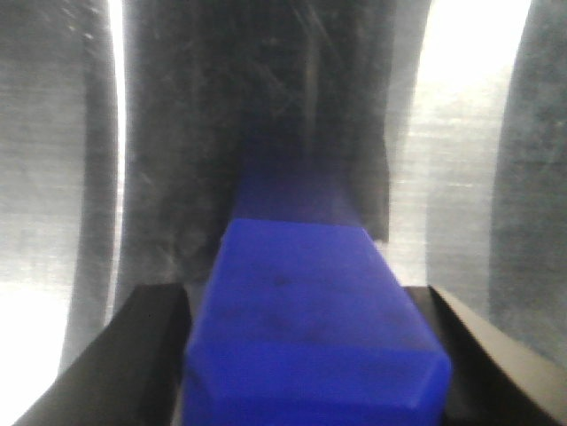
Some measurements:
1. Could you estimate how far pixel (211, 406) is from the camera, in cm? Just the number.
6.2
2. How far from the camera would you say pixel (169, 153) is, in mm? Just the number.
133
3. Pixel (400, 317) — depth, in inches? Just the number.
2.9
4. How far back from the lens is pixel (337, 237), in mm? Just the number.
120
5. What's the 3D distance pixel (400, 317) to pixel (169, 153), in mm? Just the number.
86
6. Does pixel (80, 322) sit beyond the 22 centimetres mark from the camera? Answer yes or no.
no
